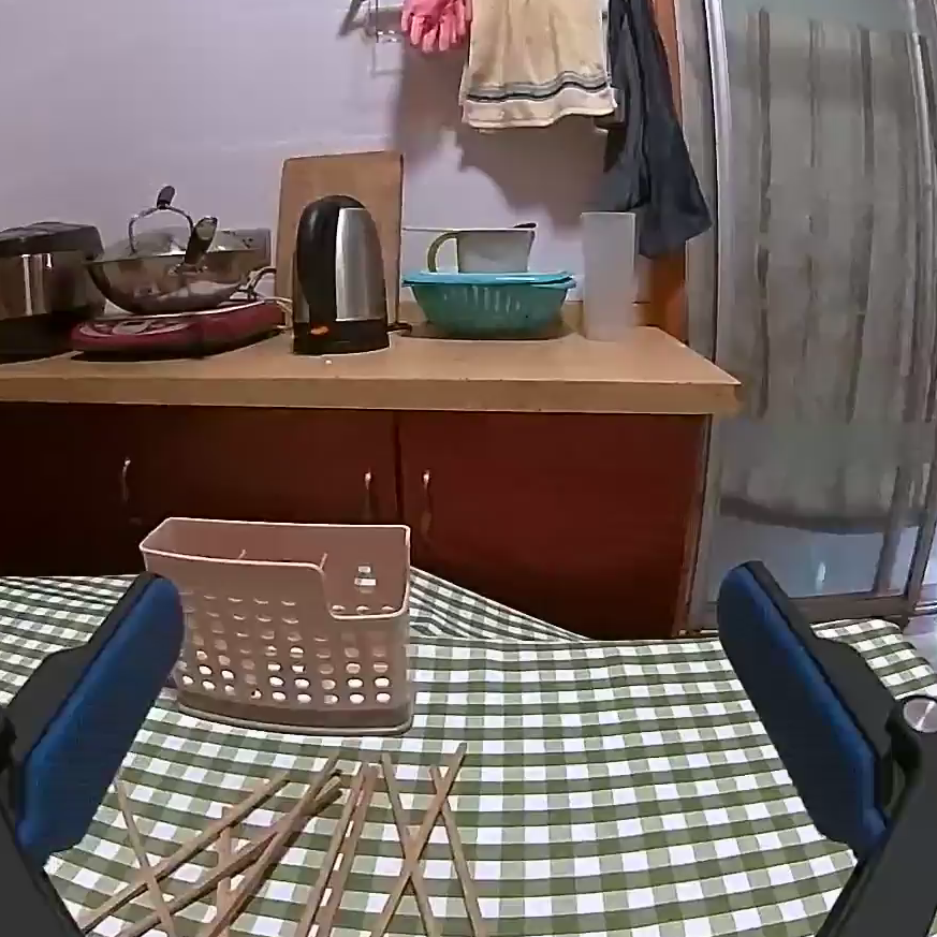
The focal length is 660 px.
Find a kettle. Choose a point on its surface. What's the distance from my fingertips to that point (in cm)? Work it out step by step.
Where the fingertips would meet: pixel (455, 575), depth ≈ 12.9 cm
Kettle: pixel (339, 262), depth ≈ 92.9 cm
Ahead = object depth − fingertip depth = 92.9 − 12.9 = 80.0 cm
Right of the fingertips ≈ -16.0 cm
Down from the fingertips ≈ -22.6 cm
Straight-line distance = √(ahead² + right² + down²) = √(80.0² + (-16.0)² + (-22.6)²) = 84.7 cm
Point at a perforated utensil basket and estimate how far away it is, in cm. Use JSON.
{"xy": [297, 611], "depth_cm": 40.9}
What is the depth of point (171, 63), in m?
1.29
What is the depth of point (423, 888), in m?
0.29
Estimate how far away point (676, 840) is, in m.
0.32
